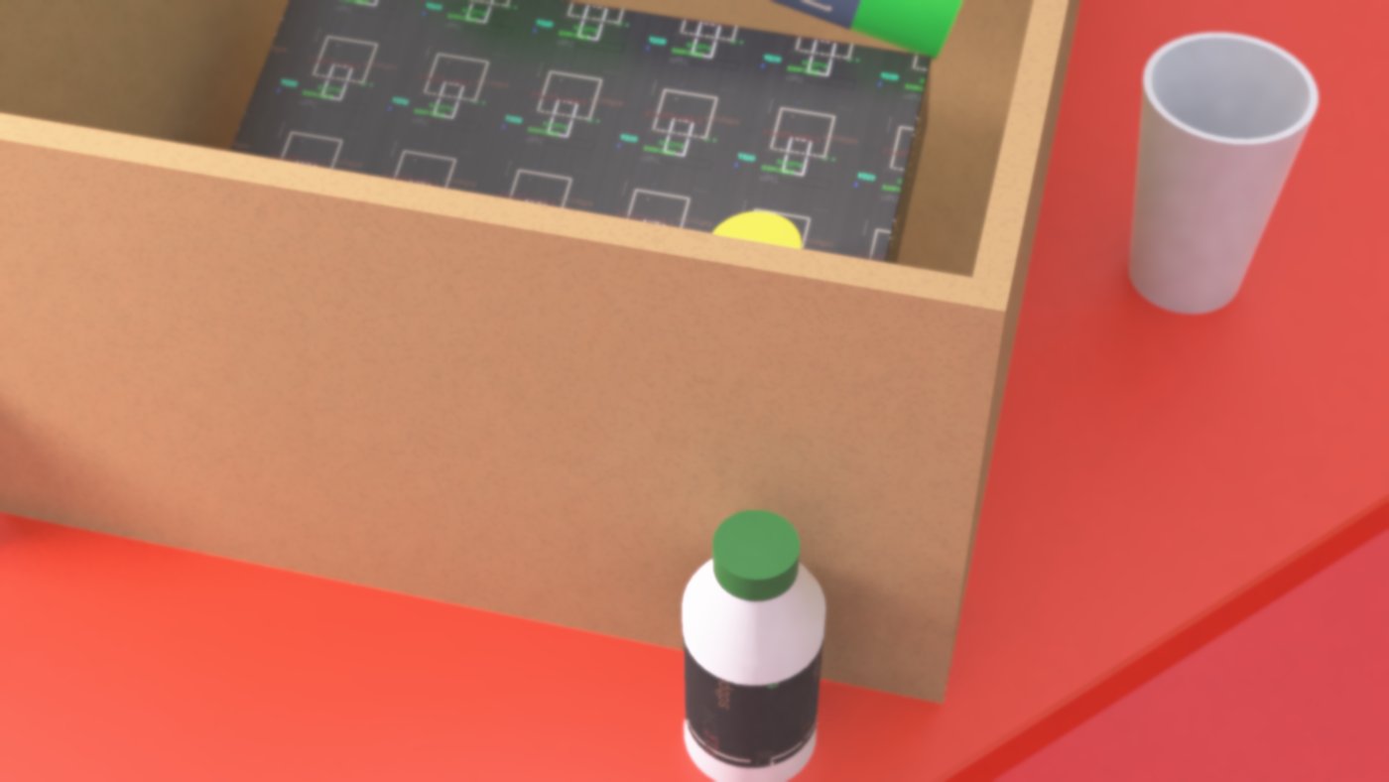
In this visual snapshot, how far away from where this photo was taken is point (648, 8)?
1.079 metres

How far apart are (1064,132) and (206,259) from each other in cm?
47.7

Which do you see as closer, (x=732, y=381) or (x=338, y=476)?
(x=732, y=381)

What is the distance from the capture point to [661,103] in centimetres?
89.1

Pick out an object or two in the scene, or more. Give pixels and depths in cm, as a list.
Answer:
- bottle (752,653): 70.6 cm

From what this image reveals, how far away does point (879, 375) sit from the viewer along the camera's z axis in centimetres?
66.6

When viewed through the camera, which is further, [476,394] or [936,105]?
[936,105]

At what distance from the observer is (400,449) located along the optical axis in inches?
29.86

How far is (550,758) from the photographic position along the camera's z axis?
77.9cm

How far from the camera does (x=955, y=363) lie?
653mm

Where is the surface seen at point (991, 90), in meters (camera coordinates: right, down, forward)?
(0.150, -0.152, 1.033)

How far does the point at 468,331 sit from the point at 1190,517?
0.332 m

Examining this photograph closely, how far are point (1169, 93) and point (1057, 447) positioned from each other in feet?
0.543

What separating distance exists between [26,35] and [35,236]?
0.361 ft

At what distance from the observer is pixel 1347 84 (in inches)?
40.94

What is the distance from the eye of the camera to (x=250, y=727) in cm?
78.9

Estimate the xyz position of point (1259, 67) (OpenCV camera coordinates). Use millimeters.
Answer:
(247, -141, 892)

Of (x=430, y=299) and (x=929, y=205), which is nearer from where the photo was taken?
(x=430, y=299)
